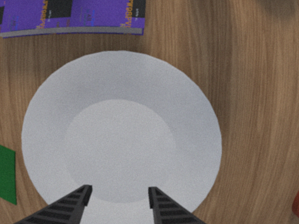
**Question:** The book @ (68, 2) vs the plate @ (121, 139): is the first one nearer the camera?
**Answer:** yes

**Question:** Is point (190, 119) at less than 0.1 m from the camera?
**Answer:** no

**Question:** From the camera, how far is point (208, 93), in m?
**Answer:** Maybe 0.216 m.

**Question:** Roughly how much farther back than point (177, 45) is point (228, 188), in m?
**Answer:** About 0.040 m further away.

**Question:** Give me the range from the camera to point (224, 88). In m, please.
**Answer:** It's roughly 0.216 m from the lens.

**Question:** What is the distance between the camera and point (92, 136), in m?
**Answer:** About 0.214 m.

